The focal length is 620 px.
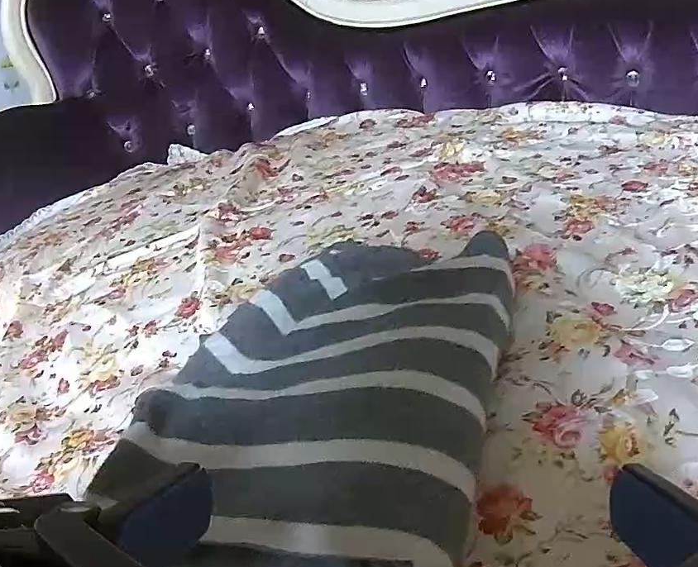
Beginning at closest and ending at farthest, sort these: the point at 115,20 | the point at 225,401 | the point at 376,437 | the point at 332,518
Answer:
1. the point at 332,518
2. the point at 376,437
3. the point at 225,401
4. the point at 115,20

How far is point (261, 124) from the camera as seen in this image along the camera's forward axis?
3.060 feet

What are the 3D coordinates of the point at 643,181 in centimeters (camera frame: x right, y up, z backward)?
(24.9, 9.1, -48.3)

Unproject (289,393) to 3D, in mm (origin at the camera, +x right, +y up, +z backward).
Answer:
(-27, -49, -275)

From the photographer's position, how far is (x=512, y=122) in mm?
696

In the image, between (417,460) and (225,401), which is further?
(225,401)

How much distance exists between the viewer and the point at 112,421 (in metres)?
0.386

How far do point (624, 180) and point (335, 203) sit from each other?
257 millimetres

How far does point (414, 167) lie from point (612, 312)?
32.8cm

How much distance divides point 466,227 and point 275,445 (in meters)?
0.262

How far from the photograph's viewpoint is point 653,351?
292 mm

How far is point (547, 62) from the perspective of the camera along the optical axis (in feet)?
2.281

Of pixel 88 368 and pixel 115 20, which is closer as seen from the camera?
pixel 88 368

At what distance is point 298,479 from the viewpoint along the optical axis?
0.227 metres

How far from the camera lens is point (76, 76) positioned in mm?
908

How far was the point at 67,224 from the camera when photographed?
0.753 m

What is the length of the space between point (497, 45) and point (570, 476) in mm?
624

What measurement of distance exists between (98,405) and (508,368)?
28.6 centimetres

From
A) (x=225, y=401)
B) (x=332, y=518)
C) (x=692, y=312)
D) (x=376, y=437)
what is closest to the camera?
(x=332, y=518)

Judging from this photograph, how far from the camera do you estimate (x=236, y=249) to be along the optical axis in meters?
0.523

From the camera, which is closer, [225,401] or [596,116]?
[225,401]

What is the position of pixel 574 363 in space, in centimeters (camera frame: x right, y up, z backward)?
(11.4, -4.0, -29.7)

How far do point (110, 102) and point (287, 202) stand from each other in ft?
1.656
